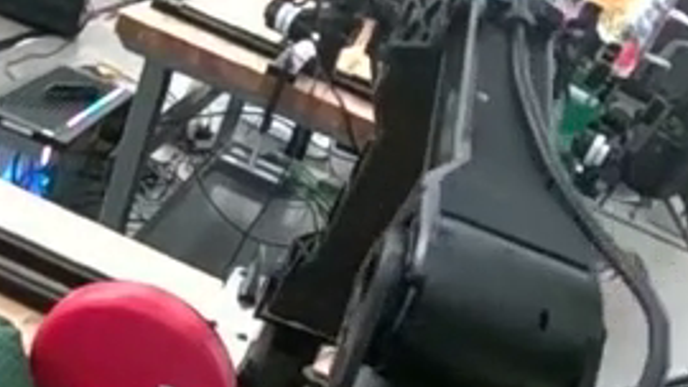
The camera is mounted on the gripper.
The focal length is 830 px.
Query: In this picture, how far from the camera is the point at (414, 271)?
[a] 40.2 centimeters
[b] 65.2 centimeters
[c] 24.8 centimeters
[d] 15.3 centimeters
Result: c
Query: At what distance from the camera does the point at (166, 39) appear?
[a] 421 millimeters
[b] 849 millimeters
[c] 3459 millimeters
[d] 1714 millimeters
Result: d
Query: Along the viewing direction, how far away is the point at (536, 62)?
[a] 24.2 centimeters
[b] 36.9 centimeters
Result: b
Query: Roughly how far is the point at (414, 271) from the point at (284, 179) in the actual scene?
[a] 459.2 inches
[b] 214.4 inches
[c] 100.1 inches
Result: c
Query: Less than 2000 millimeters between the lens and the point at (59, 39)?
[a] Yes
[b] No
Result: b
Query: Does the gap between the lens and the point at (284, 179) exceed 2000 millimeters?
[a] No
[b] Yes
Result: b
